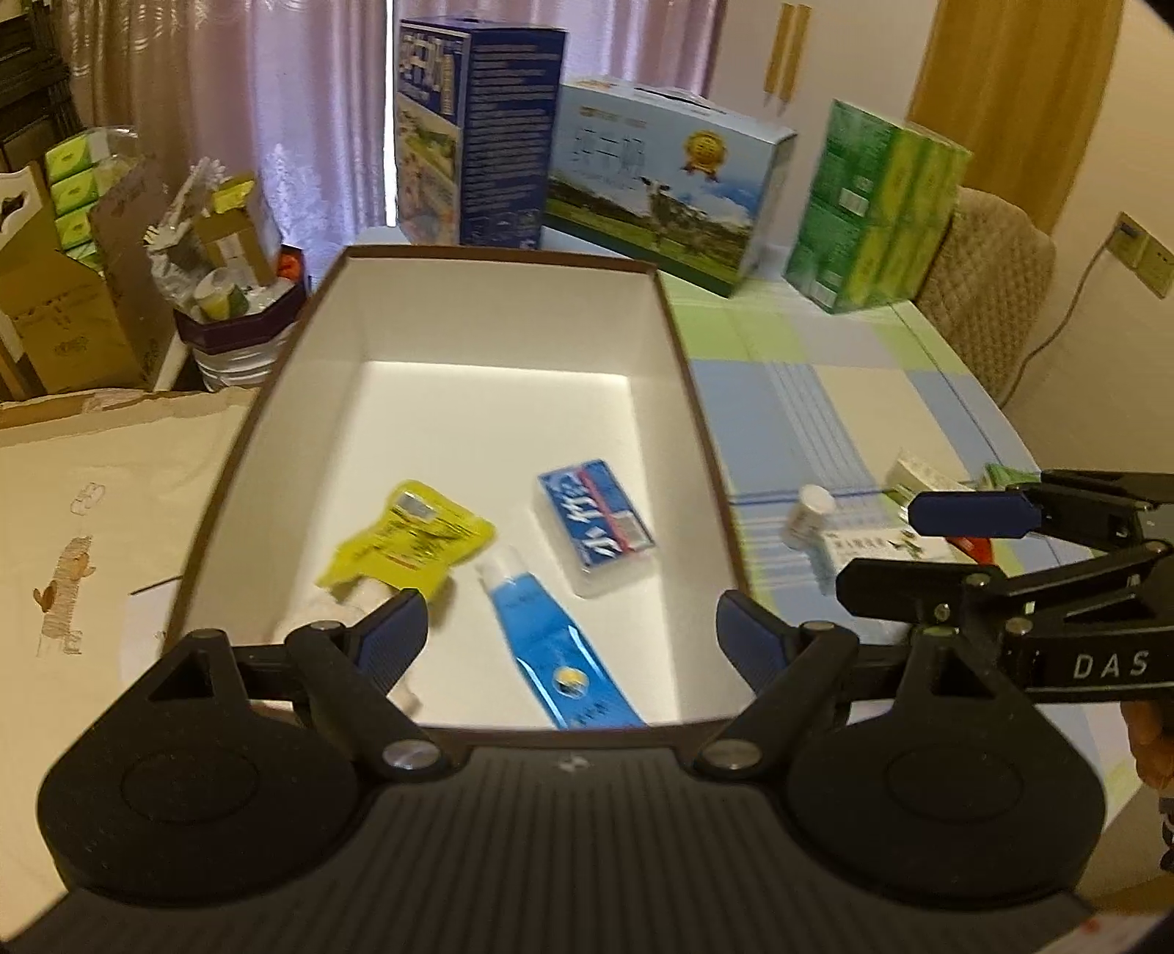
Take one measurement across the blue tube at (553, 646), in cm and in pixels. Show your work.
True size ≈ 4.2 cm
Edge pixels: (519, 670), (579, 628)
Size in pixels = √((579 - 519)² + (670 - 628)²) = 73 px
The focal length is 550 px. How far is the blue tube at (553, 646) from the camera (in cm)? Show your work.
Depth = focal length × true size / size in pixels = 550 × 4.2 / 73 = 31.6 cm
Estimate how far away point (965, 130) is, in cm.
58.8
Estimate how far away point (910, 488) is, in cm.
41.0
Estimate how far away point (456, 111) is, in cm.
39.2
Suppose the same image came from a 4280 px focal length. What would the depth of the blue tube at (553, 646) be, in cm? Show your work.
Depth = focal length × true size / size in pixels = 4280 × 4.2 / 73 = 246.2 cm
